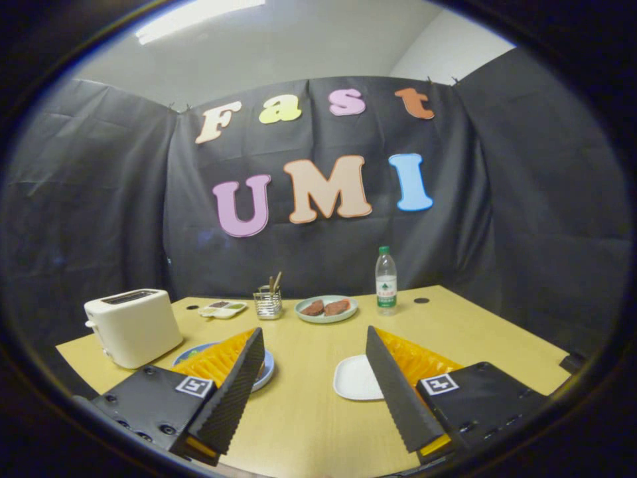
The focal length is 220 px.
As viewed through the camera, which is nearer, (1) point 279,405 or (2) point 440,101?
(1) point 279,405

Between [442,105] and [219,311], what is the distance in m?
1.558

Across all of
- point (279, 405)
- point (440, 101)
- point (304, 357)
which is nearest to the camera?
point (279, 405)

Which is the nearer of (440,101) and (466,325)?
(466,325)

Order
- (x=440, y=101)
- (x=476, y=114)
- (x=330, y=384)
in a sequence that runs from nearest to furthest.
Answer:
(x=330, y=384)
(x=476, y=114)
(x=440, y=101)

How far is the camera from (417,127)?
89.4 cm

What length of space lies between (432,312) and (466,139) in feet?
3.174

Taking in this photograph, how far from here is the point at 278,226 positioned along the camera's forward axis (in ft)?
3.115

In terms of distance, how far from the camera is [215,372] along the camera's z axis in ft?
0.250

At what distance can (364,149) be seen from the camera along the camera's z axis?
0.918m

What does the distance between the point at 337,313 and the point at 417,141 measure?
96.3 centimetres

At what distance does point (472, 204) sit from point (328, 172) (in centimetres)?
69.6

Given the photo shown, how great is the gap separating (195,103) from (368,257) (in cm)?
159.9

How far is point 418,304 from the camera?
0.632m

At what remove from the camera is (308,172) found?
93.8cm

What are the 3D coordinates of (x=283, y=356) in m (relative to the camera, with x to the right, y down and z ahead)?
(-0.076, 0.288, 0.398)

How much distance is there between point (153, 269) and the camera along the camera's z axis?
2.917 ft

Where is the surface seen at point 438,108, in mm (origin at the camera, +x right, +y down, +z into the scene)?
(661, -848, 860)

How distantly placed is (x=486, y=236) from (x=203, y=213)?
1393 millimetres

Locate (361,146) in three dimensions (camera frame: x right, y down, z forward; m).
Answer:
(0.198, -0.498, 0.919)

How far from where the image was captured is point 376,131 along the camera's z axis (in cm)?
91.2

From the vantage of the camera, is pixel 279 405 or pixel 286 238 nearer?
pixel 279 405

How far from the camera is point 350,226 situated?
0.923 meters
